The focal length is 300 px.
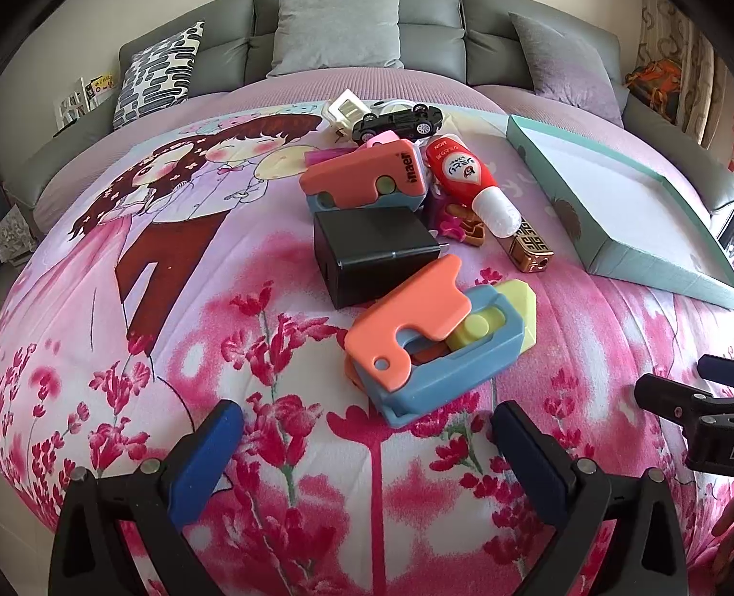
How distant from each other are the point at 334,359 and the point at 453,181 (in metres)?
0.113

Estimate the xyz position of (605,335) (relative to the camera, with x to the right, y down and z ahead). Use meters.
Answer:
(0.131, 0.018, 0.122)

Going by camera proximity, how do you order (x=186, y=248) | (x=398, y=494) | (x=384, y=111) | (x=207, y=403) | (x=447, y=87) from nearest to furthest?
(x=398, y=494) < (x=207, y=403) < (x=186, y=248) < (x=384, y=111) < (x=447, y=87)

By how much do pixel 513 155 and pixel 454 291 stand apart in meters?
0.241

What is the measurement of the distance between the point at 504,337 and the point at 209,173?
0.279 metres

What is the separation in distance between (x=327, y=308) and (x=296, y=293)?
1.9cm

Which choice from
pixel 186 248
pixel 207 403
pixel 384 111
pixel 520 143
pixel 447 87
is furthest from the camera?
pixel 447 87

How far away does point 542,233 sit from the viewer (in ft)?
0.584

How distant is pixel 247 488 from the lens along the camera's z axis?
3.22 inches

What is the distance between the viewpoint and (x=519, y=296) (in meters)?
0.125

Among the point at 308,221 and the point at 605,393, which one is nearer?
the point at 605,393

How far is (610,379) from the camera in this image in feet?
0.347

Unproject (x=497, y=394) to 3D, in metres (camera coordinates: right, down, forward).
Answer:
(0.053, 0.038, 0.107)

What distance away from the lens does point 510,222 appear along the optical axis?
13.2cm

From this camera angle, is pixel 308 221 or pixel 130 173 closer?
pixel 308 221

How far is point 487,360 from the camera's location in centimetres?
10.1

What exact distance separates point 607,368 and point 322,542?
0.490 ft

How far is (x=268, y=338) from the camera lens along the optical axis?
0.125 metres

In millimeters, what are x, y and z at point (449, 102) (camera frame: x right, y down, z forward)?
(151, -367, 446)

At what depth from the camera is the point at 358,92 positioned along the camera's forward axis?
45.9cm

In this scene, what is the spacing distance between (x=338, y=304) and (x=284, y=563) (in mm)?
108

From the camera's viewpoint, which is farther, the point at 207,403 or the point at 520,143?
the point at 520,143

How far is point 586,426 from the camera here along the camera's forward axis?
0.093 meters
